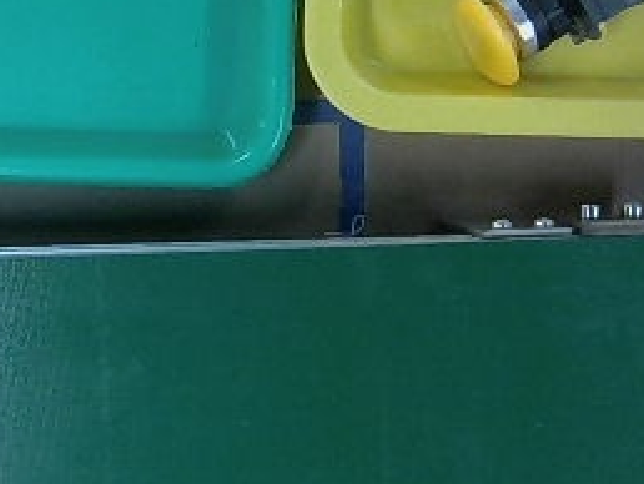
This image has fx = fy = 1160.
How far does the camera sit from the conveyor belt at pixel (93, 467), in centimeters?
40.3 centimeters
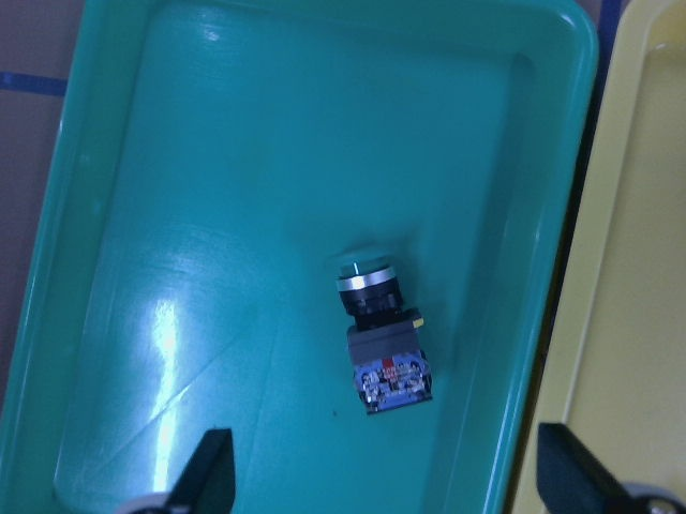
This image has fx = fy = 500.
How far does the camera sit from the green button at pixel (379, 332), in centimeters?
22.8 centimeters
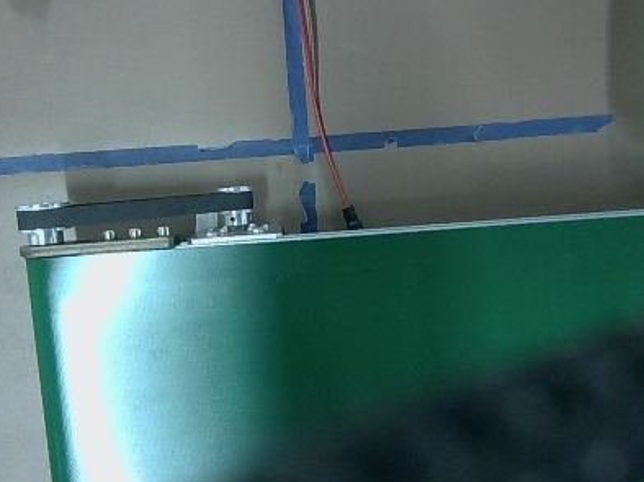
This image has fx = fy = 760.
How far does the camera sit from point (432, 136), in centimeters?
45.9 centimeters
